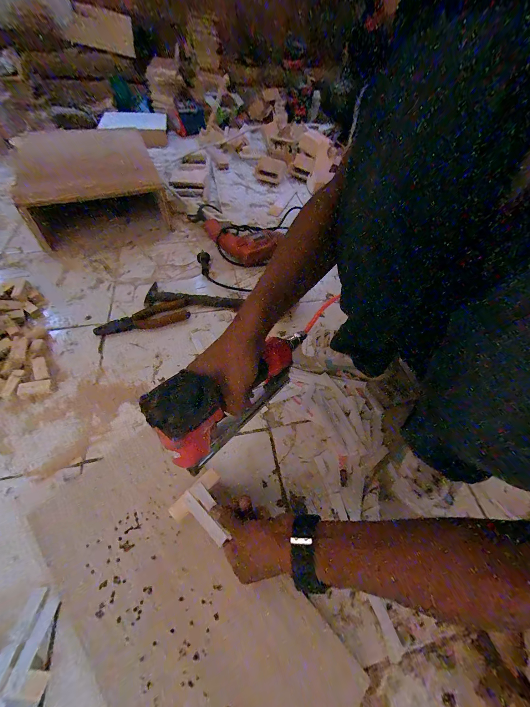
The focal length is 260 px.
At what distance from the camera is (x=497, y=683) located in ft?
0.970

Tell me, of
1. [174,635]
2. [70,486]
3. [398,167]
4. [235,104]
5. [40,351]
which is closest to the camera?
[174,635]

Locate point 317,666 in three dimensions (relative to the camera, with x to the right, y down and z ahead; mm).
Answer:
(60, 360, 302)

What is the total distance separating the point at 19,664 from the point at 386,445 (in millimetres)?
521

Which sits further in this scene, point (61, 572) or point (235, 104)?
point (235, 104)

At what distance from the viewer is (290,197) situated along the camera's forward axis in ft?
3.240

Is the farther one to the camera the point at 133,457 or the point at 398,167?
the point at 133,457

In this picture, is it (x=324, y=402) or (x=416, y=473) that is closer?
(x=416, y=473)

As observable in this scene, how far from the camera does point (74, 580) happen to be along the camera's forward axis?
323 millimetres

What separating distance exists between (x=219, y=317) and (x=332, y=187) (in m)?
0.345

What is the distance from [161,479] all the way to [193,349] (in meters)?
0.249

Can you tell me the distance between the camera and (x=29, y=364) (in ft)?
1.601

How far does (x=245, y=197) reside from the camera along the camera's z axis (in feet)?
3.162

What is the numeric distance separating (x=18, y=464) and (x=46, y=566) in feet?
0.530

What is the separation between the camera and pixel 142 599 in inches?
12.47

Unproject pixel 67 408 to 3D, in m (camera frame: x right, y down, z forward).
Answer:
(-0.344, 0.096, 0.459)

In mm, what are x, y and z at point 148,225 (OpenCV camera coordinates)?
(-349, -381, 786)

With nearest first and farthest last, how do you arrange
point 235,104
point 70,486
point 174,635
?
point 174,635 → point 70,486 → point 235,104

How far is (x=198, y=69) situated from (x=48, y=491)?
5.080 ft

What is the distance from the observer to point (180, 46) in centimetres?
93.3

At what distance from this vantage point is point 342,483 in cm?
41.1

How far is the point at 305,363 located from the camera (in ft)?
1.628

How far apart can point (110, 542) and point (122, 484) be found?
0.231 feet
